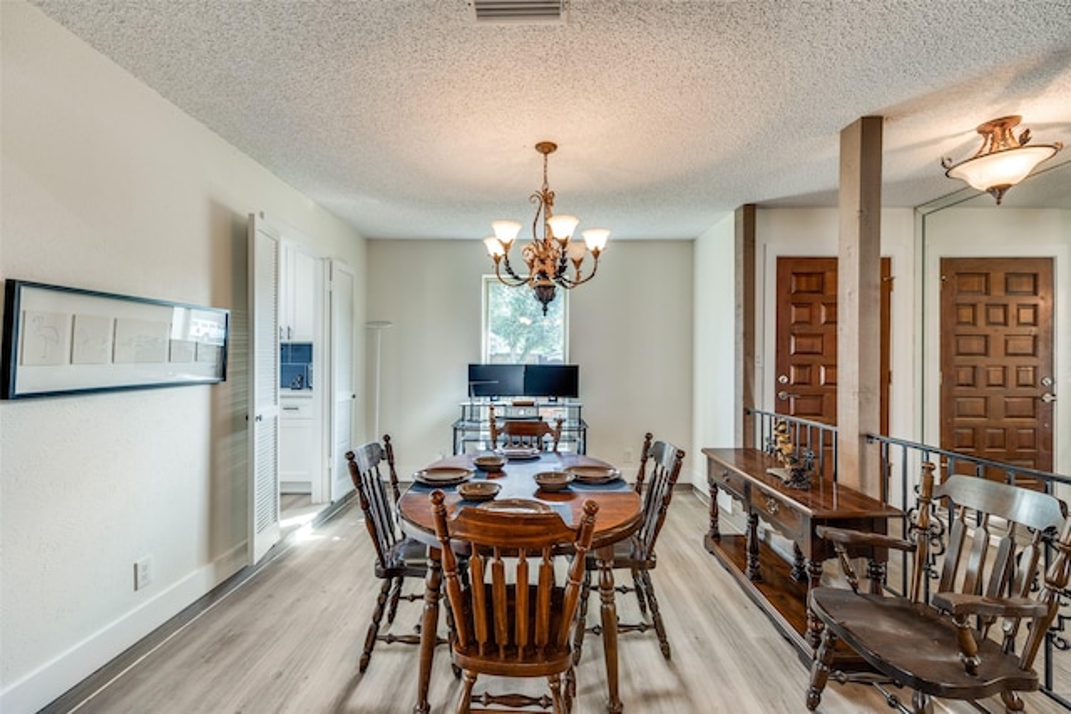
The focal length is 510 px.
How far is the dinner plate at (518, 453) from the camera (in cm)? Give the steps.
Endpoints: (498, 453), (540, 453)
Actual span ≈ 24.3 cm
Apparent span = 540 − 498 = 42 px
Distance = focal length × actual span / apparent span = 510 × 24.3 / 42 = 295.1 cm
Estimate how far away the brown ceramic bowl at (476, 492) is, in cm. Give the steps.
Endpoints: (457, 492), (500, 489)
Actual span ≈ 18.3 cm
Apparent span = √((500 − 457)² + (492 − 489)²) = 43 px
Distance = focal length × actual span / apparent span = 510 × 18.3 / 43 = 217.0 cm
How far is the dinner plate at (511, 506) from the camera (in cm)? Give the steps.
Endpoints: (479, 504), (551, 508)
Actual span ≈ 27.0 cm
Apparent span = √((551 − 479)² + (508 − 504)²) = 72 px
Distance = focal length × actual span / apparent span = 510 × 27.0 / 72 = 191.2 cm
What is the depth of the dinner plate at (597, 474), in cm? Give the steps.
Endpoints: (568, 473), (619, 473)
Actual span ≈ 24.7 cm
Apparent span = 619 − 568 = 51 px
Distance = focal length × actual span / apparent span = 510 × 24.7 / 51 = 247.0 cm
